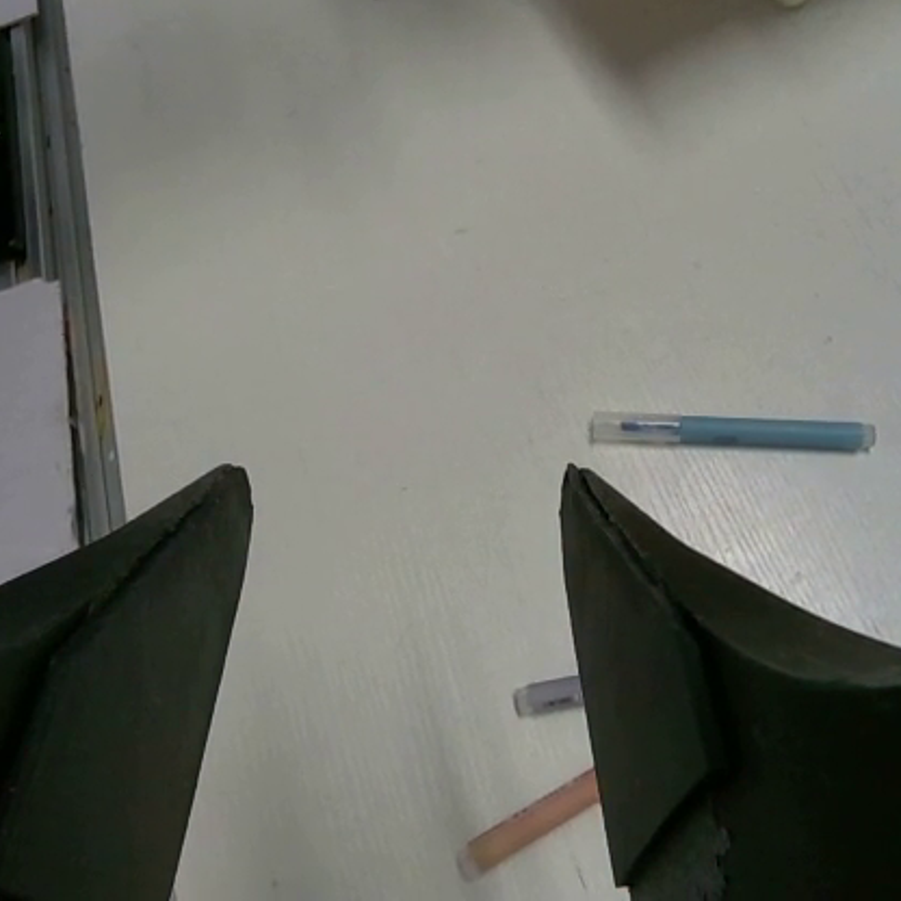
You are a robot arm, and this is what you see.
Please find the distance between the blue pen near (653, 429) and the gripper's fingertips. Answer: The Euclidean distance from the gripper fingertips to the blue pen near (653, 429) is 24.8 centimeters.
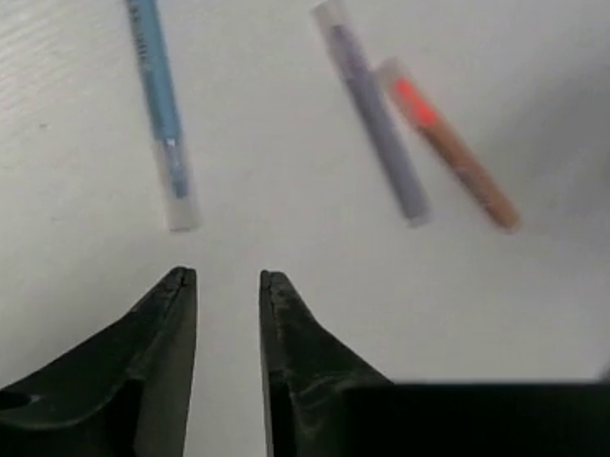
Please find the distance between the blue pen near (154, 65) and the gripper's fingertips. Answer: The Euclidean distance from the gripper fingertips to the blue pen near (154, 65) is 15.0 centimeters.
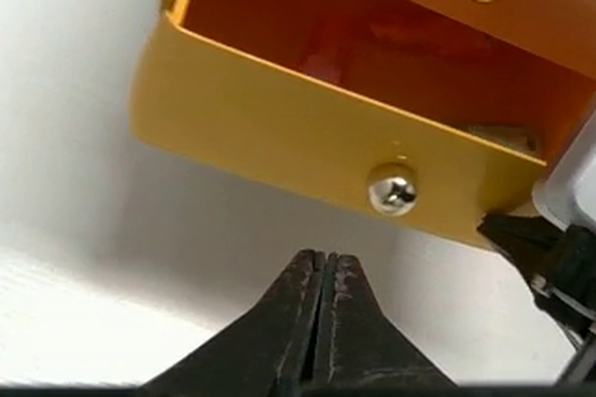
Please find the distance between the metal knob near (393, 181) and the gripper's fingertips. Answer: The Euclidean distance from the gripper fingertips to the metal knob near (393, 181) is 15.5 centimeters.
